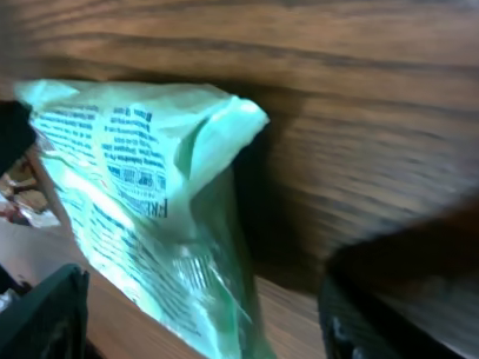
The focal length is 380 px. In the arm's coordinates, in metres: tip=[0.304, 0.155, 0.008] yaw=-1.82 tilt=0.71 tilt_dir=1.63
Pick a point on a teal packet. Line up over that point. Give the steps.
Teal packet: at (140, 141)
Spot straight below the gripper: (211, 285)
Offset right in the image ≈ -0.018 m
Offset up in the image ≈ 0.037 m
Image right, in the arm's axes = (cos(yaw), sin(yaw)) = (cos(-1.82), sin(-1.82)) = (-0.247, -0.969)
Image up, in the arm's axes = (-sin(yaw), cos(yaw)) = (0.969, -0.247)
Move = offset right * image right + offset up * image up = -0.018 * (-0.247, -0.969) + 0.037 * (0.969, -0.247) = (0.040, 0.008) m
Target = tip + move = (0.304, 0.155) + (0.040, 0.008) = (0.344, 0.163) m
Distance to move = sqrt(0.040^2 + 0.008^2) = 0.041 m
Lined up to begin with (within 0.02 m)? 0.041 >= 0.02, so no
